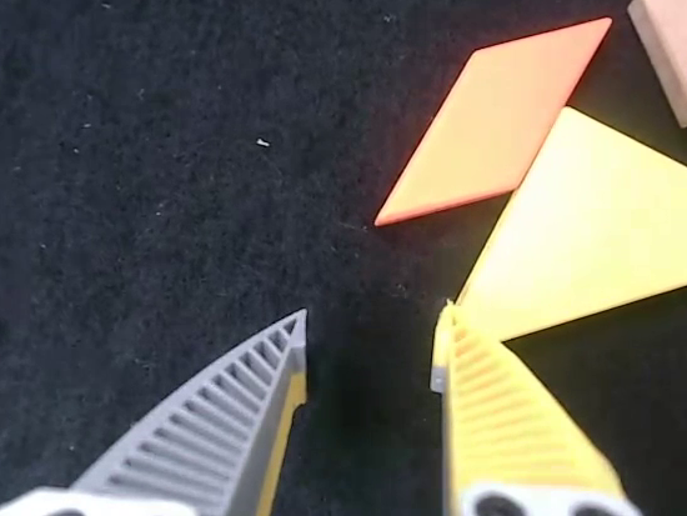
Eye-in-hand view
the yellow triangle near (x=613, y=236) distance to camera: 13 cm.
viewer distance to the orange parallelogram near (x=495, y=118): 14 cm.
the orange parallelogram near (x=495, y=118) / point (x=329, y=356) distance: 7 cm.
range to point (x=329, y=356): 14 cm.
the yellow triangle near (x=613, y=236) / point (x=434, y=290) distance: 4 cm.
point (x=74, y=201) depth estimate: 14 cm.
